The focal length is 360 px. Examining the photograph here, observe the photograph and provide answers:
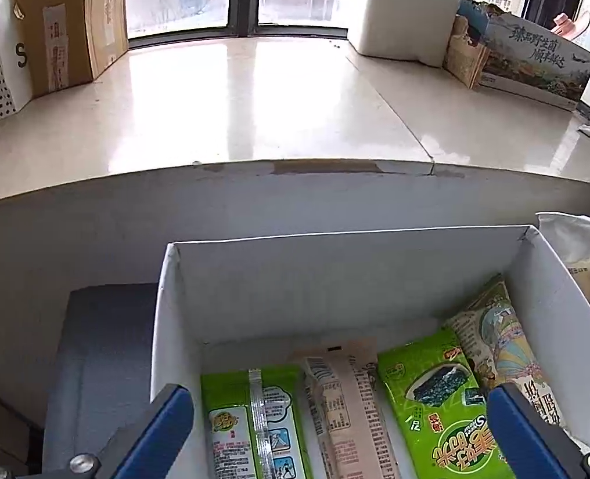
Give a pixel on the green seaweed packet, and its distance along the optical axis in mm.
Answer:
(442, 433), 220 mm

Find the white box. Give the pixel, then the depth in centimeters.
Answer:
(349, 282), 26.4 centimeters

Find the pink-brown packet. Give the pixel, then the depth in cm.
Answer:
(361,450), 20.9 cm

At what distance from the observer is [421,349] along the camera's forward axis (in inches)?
10.97

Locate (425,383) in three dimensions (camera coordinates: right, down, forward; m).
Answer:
(0.102, 0.114, 0.253)

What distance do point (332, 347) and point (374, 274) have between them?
7.7 cm

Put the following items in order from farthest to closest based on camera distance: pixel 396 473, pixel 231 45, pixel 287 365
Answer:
pixel 231 45 > pixel 287 365 > pixel 396 473

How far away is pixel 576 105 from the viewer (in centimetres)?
58.6

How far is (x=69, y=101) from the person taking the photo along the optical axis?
0.417 metres

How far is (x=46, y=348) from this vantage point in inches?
15.66

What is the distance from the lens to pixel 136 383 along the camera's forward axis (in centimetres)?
27.0

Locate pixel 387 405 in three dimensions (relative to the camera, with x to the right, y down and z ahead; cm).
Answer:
(7.2, 13.3, 25.6)

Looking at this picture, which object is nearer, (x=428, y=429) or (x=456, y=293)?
(x=428, y=429)

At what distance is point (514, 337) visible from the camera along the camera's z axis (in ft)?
0.782

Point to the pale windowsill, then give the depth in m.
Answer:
[256,108], 0.360 m

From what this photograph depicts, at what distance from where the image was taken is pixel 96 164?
280 millimetres

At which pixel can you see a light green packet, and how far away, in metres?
(262, 468), 0.208 metres

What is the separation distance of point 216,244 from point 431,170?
200 mm

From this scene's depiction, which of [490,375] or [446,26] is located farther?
[446,26]

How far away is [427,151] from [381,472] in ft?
0.906

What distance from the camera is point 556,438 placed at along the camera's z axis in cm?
6.0

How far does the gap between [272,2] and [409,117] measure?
51.4cm
